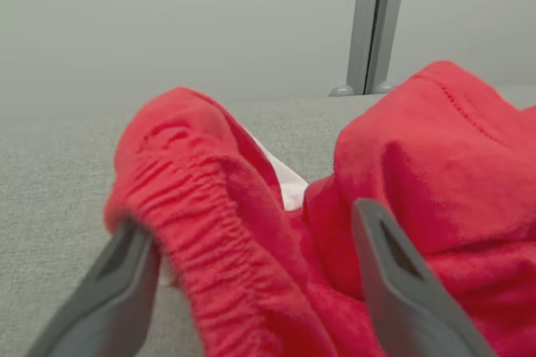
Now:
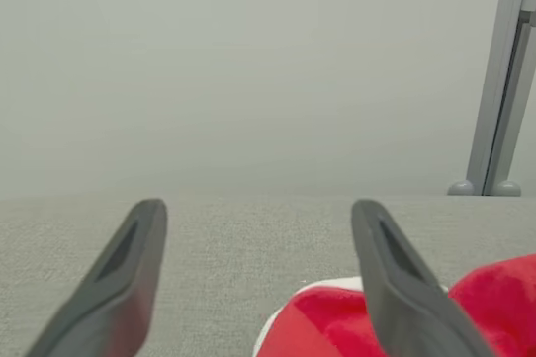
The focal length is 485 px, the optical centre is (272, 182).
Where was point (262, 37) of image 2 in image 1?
out of view
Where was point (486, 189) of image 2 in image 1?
[366, 94]
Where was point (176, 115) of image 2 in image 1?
[18, 33]
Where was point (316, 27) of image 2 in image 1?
out of view
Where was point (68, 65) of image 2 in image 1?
out of view
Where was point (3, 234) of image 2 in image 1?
out of view
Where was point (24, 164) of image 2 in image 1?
out of view
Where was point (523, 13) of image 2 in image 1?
out of view
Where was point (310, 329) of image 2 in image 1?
hidden
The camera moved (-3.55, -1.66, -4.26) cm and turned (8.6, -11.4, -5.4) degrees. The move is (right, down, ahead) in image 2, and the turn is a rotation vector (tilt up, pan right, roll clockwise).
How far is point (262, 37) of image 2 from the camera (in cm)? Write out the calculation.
Same point in image 1: out of view, so can't triangulate
Depth ≈ 67.1 cm
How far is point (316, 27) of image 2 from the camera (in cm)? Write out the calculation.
Same point in image 1: out of view, so can't triangulate
Depth ≈ 66.0 cm
